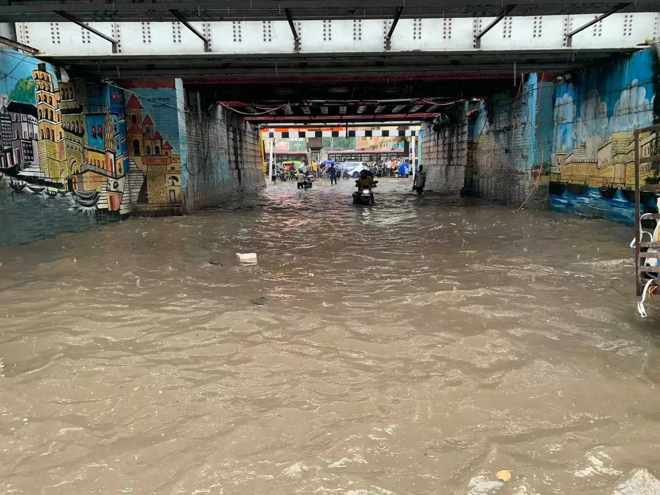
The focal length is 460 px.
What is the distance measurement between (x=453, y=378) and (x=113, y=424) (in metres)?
2.49

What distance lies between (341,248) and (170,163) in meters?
8.03

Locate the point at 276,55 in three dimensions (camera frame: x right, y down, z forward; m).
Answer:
(-1.23, -4.39, 10.52)

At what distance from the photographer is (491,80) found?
633 inches

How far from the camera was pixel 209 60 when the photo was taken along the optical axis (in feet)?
37.1

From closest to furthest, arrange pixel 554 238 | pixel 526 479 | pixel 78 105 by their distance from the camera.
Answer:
1. pixel 526 479
2. pixel 554 238
3. pixel 78 105

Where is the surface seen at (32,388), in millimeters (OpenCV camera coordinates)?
(-2279, 1079, 3525)

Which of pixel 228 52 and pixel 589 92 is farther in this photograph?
pixel 589 92

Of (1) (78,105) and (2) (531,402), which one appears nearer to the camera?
(2) (531,402)

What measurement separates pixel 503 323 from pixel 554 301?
1.08 metres

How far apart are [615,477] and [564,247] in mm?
6933

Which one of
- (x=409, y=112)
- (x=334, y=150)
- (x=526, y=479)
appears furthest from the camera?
(x=334, y=150)

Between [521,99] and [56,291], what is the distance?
15106 millimetres

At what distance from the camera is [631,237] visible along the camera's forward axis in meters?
9.36

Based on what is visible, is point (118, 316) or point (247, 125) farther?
point (247, 125)

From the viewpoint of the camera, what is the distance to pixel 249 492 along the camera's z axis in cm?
246

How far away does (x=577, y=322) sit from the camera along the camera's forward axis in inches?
188

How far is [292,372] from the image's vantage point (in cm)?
379

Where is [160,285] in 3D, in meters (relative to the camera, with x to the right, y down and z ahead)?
(-2.35, 0.53, 6.37)

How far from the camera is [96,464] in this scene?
2.67m

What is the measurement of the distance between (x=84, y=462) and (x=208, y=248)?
6.73 metres

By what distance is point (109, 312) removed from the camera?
524 centimetres

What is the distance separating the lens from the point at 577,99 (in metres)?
13.1
